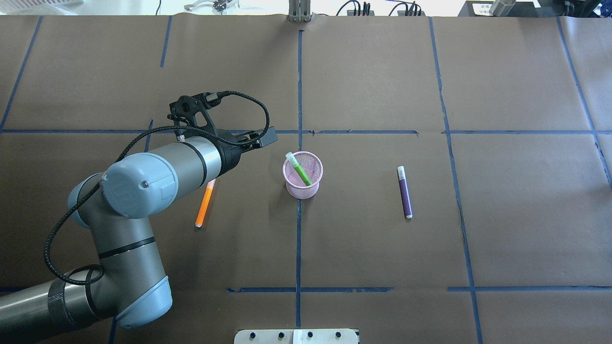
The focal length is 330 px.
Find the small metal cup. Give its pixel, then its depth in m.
(501, 8), 1.076 m
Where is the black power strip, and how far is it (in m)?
(356, 11), 1.133 m
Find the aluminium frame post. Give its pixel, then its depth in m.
(299, 10), 0.992 m
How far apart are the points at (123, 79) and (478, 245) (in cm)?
103.7
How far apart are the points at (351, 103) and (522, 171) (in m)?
0.477
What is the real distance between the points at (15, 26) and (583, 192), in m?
1.675
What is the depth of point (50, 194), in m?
0.825
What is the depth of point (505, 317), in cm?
73.9
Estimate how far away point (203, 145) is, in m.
0.493
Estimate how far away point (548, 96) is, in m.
0.943
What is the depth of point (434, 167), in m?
0.863
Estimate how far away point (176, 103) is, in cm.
52.1
